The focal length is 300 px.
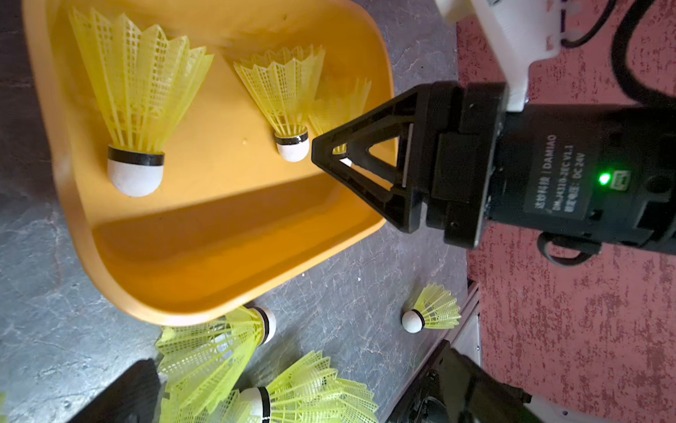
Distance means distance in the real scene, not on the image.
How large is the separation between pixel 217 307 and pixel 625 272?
2.360ft

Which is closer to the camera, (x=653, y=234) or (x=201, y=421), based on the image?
(x=653, y=234)

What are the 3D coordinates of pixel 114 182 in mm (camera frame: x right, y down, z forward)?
(-116, -14, 140)

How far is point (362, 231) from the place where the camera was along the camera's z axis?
0.238 m

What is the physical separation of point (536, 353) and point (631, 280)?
22.5 cm

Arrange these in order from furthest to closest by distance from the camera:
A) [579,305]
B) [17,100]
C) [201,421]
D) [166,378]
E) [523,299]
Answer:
[523,299] > [579,305] > [166,378] > [201,421] > [17,100]

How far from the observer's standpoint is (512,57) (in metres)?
0.138

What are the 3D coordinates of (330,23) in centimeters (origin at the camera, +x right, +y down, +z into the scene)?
(-0.7, -13.5, 22.6)

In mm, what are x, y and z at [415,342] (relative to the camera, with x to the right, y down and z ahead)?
(115, 188, 484)

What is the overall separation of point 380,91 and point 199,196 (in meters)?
0.177

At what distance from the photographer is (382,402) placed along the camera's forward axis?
0.408 meters

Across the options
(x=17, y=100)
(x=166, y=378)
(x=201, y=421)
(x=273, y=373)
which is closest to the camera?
(x=17, y=100)

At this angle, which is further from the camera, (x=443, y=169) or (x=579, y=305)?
(x=579, y=305)

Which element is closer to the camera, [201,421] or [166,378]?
[201,421]

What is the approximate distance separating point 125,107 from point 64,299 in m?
0.099

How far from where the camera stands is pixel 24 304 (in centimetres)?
12.7

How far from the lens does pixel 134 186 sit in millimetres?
143

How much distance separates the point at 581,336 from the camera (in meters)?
0.652

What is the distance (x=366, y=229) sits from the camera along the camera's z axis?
243mm

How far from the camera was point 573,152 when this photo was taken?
0.133 metres

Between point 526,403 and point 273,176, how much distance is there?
451 millimetres

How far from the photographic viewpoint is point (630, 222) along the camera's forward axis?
13.0cm

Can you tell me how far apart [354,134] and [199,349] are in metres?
0.165
